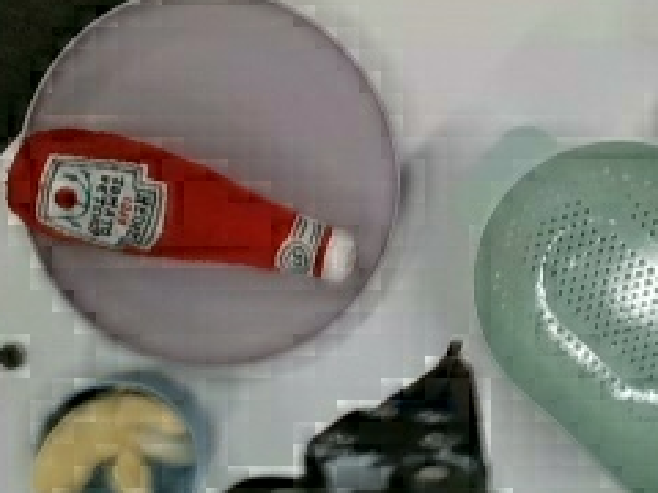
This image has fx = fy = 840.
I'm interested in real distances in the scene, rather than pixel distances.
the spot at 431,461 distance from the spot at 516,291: 44.8 centimetres
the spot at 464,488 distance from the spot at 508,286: 45.1 centimetres
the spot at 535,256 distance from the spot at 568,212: 3.6 centimetres
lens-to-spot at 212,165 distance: 59.5 centimetres
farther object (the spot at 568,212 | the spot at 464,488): the spot at 568,212
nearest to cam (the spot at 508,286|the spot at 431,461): the spot at 431,461
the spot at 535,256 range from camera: 54.9 centimetres
